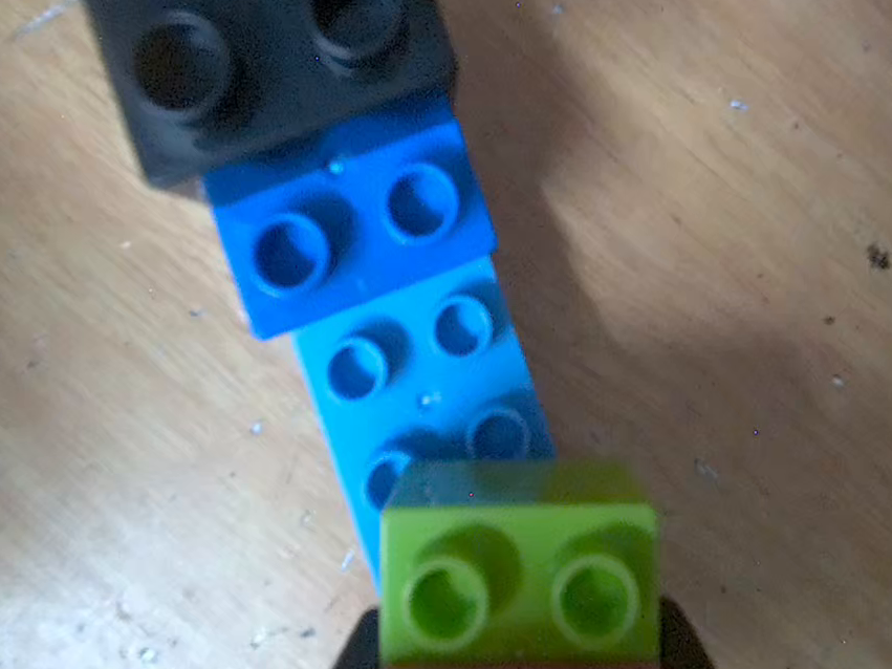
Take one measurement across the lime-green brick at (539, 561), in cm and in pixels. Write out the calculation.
Actual size ≈ 2.8 cm
Opposite edges: (382, 561), (656, 561)
Size in the image = 656 − 382 = 274 px
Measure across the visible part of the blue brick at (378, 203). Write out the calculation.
Actual size ≈ 3.1 cm
Opposite edges: (228, 260), (472, 168)
Size in the image = √((472 − 228)² + (260 − 168)²) = 261 px
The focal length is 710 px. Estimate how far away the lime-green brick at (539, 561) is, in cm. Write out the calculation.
Distance = focal length × actual size / size in the image = 710 × 2.8 / 274 = 7.3 cm
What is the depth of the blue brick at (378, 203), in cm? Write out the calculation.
Distance = focal length × actual size / size in the image = 710 × 3.1 / 261 = 8.4 cm
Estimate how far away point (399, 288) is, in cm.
9.3
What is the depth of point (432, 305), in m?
0.09
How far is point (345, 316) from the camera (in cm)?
9.3
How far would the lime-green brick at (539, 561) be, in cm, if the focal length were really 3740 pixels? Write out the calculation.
Distance = focal length × actual size / size in the image = 3740 × 2.8 / 274 = 38.2 cm
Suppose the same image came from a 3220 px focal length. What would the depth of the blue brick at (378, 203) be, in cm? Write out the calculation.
Distance = focal length × actual size / size in the image = 3220 × 3.1 / 261 = 38.2 cm
